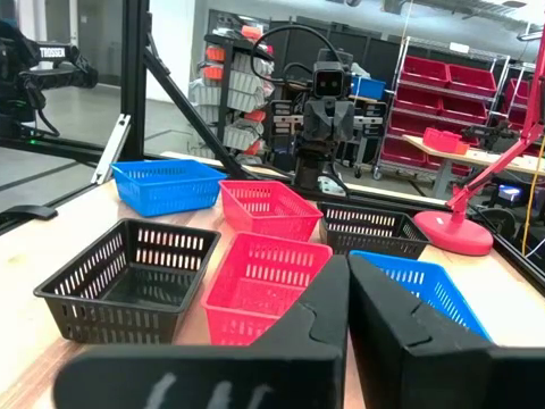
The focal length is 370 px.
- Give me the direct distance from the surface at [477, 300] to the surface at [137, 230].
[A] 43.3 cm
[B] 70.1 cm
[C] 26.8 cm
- A
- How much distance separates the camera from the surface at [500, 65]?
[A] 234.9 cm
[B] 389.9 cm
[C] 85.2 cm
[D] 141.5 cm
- B
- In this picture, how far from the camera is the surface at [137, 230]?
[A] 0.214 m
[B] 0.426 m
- B
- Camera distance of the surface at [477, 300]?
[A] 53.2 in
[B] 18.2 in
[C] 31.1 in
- B
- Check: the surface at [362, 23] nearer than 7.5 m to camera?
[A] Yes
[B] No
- A
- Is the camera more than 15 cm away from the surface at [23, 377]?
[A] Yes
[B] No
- A
